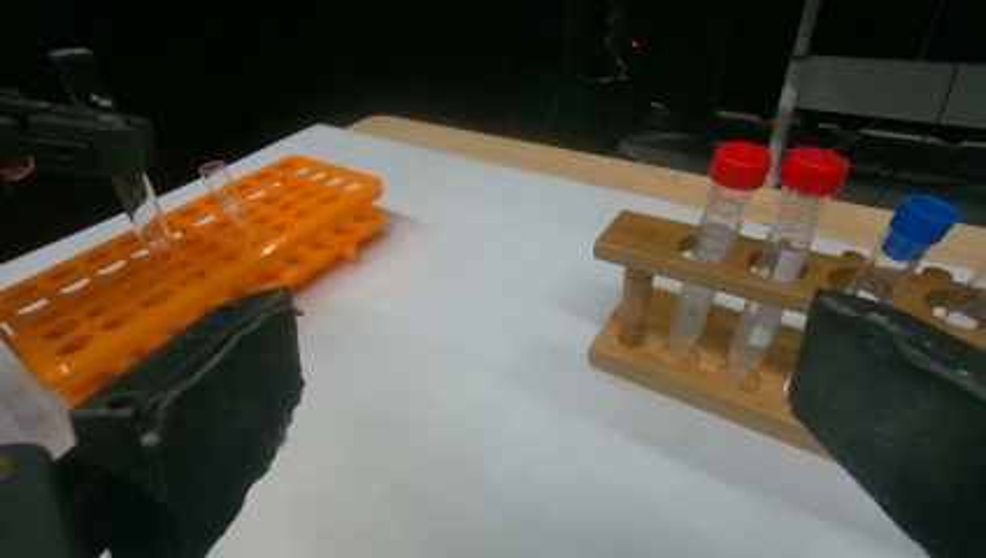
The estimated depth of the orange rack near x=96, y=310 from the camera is 30.2 centimetres.
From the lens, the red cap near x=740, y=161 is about 18.9 centimetres away.
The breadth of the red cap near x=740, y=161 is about 2.0 centimetres.
